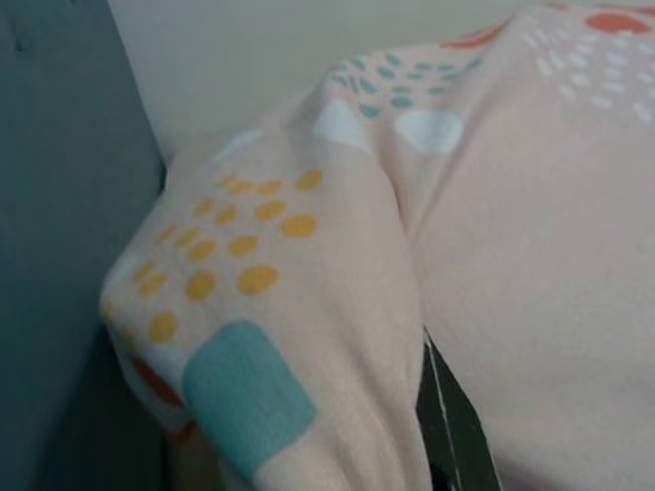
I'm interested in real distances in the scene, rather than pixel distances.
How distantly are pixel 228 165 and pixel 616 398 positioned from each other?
100 mm

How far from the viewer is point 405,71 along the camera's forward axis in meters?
0.155

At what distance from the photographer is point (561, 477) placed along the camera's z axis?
0.082 metres

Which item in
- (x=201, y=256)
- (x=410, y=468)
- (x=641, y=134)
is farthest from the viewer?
(x=641, y=134)

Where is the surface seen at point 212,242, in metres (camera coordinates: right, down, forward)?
(-0.022, -0.001, 0.094)

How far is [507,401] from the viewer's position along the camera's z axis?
0.299ft

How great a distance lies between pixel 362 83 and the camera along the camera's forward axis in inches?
5.83

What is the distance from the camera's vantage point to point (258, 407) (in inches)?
2.54

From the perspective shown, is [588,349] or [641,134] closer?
[588,349]

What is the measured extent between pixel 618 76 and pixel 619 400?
107mm

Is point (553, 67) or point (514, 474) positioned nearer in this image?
point (514, 474)

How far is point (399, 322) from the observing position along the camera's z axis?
7.6 cm

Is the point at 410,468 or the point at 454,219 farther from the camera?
the point at 454,219

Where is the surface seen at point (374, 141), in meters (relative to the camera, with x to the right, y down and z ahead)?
(0.011, -0.026, 0.122)

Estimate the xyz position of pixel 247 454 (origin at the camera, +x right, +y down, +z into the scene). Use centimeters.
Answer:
(-1.1, 2.7, 6.3)

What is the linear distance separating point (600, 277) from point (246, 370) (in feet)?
0.266

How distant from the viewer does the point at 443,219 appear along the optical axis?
0.372 ft

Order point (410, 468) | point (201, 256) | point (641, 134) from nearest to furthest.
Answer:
point (410, 468) → point (201, 256) → point (641, 134)

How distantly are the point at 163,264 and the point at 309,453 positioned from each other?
0.174 feet

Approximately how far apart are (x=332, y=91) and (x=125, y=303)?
77 mm

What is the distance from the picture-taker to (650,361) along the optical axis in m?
0.094

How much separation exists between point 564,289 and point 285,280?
0.210ft

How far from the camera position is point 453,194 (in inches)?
4.58
